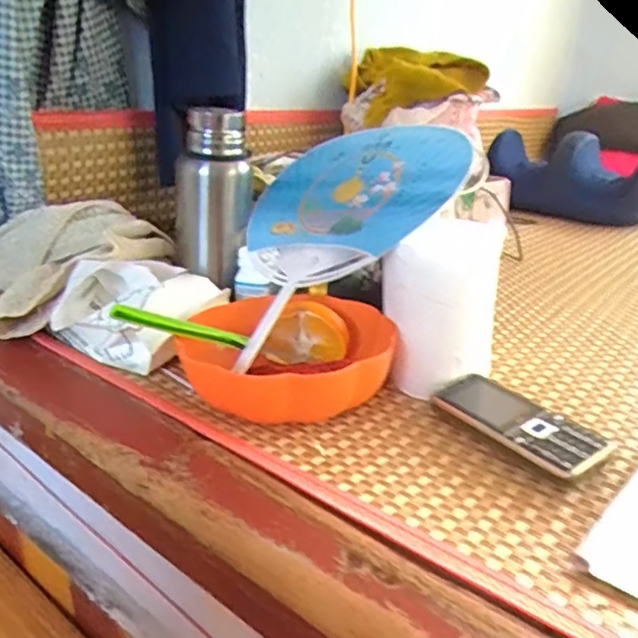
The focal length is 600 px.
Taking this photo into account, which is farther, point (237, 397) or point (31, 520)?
point (31, 520)

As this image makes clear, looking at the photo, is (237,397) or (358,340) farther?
(358,340)

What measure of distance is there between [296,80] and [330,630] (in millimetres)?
817

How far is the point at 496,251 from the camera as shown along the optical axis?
48.7 centimetres

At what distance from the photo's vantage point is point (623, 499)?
1.182ft

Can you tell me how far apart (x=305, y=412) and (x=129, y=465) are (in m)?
0.13

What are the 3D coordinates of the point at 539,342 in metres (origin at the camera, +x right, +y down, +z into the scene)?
(0.210, 0.023, 0.573)

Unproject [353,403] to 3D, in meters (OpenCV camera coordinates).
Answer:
(0.026, 0.063, 0.448)

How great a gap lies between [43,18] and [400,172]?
430mm

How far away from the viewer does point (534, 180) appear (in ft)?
3.72

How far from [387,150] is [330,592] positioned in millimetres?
398

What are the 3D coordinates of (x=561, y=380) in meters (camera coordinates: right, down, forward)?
(0.203, 0.051, 0.504)

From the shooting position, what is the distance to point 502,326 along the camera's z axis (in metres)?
0.61

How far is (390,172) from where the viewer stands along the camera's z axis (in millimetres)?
530

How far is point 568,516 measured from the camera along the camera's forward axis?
1.194 ft

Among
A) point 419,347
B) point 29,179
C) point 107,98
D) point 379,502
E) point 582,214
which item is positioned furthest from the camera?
point 582,214

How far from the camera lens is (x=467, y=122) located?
0.93 m

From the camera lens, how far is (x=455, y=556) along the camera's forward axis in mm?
320

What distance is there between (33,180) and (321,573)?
1.692 feet

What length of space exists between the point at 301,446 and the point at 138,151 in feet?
1.59

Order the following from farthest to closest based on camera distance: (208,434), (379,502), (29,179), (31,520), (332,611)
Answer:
(29,179), (31,520), (208,434), (379,502), (332,611)

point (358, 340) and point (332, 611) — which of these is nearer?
point (332, 611)

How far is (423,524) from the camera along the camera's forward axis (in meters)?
0.35
